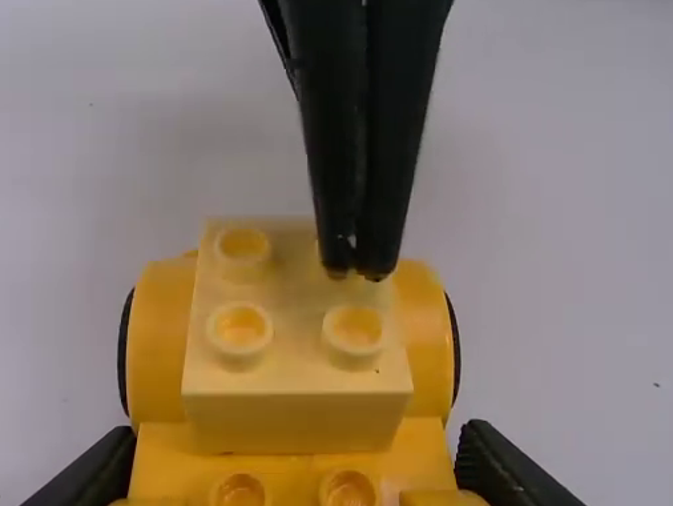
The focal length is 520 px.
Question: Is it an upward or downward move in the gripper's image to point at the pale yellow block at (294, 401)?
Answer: up

